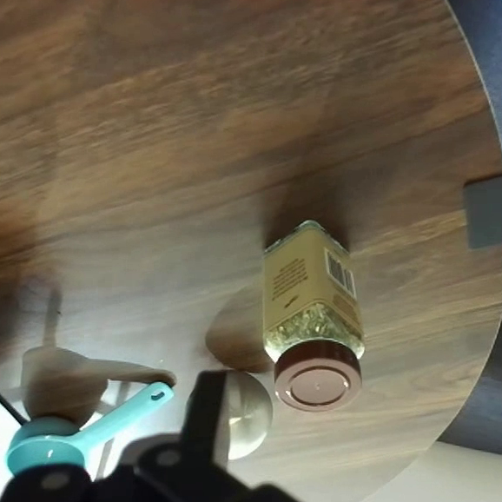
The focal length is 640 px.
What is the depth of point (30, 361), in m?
0.46
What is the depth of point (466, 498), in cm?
143.1
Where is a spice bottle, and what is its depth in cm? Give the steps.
Location: (311, 309)
Opposite edges: (264, 323), (358, 309)
Size in pixels = √((358 − 264)² + (323 − 309)²) = 95 px
Physical size ≈ 5.2 cm
Distance from the camera = focal length × physical size ÷ size in pixels = 640 × 5.2 ÷ 95 = 35.0 cm
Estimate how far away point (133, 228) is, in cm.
37.8
